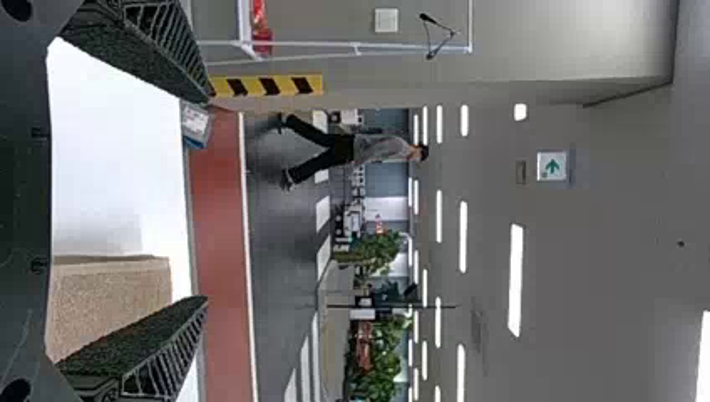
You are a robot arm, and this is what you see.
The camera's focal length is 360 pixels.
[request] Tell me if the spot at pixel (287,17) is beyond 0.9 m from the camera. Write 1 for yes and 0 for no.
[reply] 1
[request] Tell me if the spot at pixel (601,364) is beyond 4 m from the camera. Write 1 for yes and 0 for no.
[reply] 0
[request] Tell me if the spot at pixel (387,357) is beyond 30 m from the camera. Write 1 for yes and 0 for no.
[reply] 0
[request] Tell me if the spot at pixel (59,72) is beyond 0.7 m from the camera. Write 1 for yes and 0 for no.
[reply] 0
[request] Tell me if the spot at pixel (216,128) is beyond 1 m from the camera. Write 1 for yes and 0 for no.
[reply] 1
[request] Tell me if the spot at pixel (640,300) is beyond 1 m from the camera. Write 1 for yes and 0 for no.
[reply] 1
